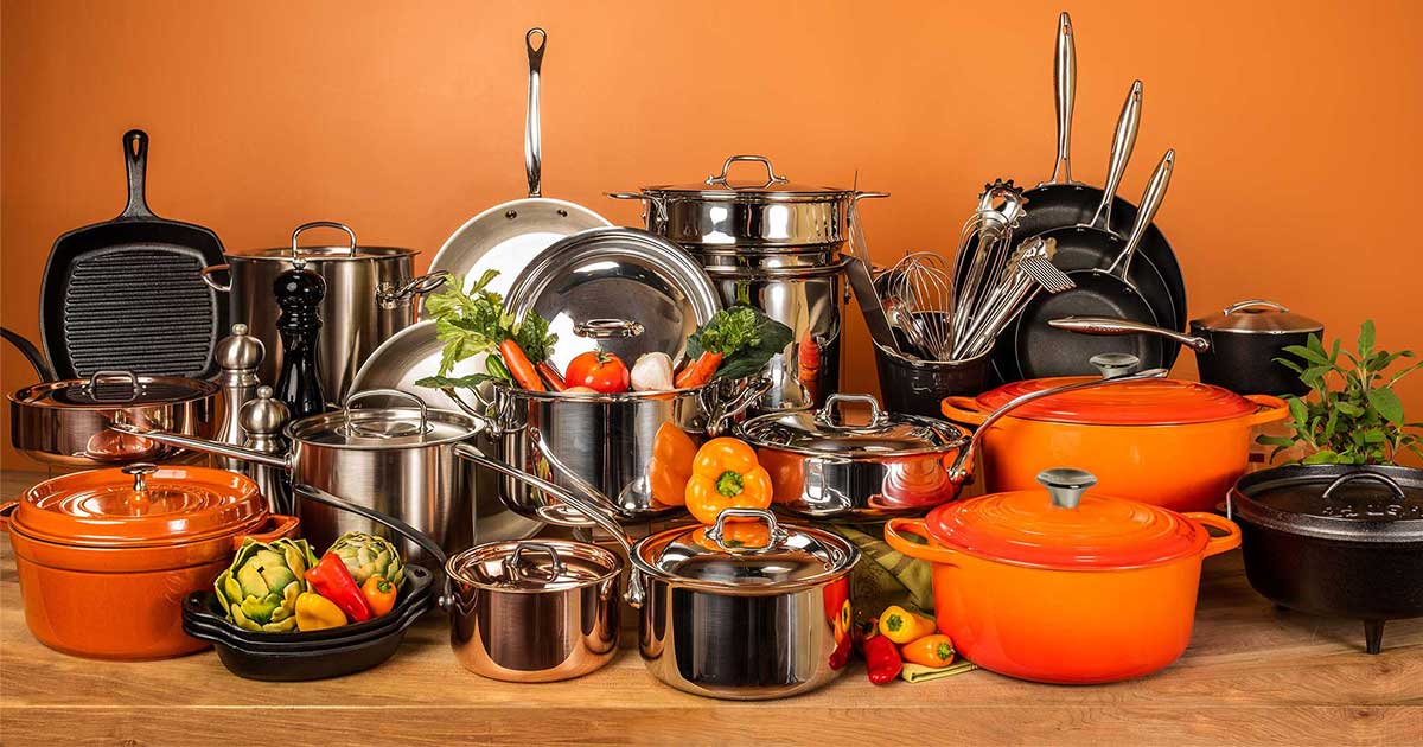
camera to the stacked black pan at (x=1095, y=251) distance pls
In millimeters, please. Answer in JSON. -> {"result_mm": 2644}
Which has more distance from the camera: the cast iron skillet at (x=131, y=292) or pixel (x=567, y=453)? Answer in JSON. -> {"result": "cast iron skillet at (x=131, y=292)"}
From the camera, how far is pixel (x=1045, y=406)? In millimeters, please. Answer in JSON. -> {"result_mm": 2301}
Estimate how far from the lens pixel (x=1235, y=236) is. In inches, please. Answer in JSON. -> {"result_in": 117.2}
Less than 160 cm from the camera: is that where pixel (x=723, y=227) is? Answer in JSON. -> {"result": false}
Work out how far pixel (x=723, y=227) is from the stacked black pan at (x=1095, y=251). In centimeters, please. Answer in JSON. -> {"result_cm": 53.2}
